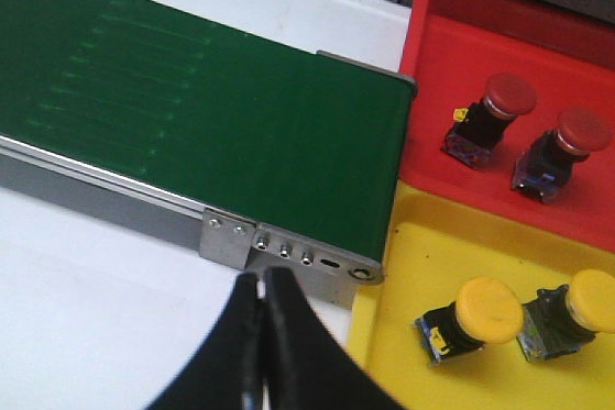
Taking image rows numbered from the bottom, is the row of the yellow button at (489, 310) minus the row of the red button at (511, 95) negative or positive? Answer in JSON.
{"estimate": "negative"}
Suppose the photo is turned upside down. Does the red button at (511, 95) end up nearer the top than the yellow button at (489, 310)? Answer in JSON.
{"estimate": "no"}
